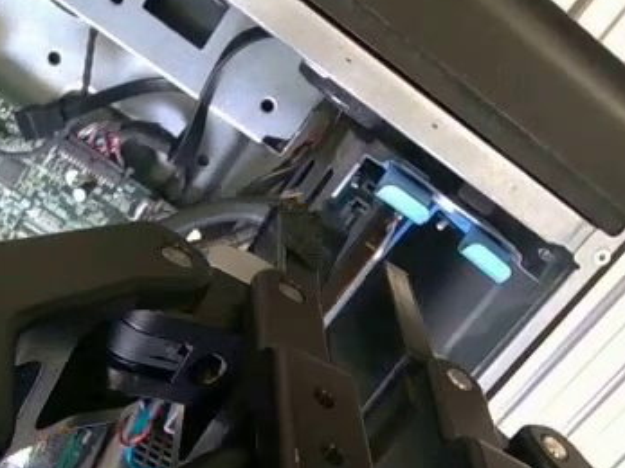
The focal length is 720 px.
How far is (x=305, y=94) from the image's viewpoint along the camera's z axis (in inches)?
10.10

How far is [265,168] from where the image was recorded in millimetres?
356

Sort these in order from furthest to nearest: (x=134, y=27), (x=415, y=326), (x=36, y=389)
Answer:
(x=134, y=27), (x=415, y=326), (x=36, y=389)

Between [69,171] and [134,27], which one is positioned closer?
[134,27]

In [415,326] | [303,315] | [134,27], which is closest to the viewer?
[303,315]

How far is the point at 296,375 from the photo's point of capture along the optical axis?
92mm

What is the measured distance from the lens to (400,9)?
18.0 centimetres

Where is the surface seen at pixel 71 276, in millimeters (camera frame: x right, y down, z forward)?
(-31, 6, 91)

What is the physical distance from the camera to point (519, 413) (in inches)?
15.97

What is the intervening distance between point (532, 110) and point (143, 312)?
12.6 cm

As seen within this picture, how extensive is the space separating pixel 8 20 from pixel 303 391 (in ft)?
1.00

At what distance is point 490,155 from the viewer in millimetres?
192

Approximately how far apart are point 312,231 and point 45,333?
0.07 metres

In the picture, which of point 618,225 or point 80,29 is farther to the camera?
point 80,29

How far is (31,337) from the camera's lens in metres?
0.08

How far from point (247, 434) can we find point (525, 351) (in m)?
0.14

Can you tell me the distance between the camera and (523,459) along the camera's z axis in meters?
0.11

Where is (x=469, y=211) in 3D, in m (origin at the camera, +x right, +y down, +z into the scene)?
(0.046, -0.006, 0.211)

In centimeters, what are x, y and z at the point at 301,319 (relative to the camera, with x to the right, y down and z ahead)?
(-0.2, 1.4, 11.4)

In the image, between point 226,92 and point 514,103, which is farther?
point 226,92

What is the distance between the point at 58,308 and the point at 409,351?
6.4cm

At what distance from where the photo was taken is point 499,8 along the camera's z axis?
181mm

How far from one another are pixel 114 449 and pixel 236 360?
21.4cm
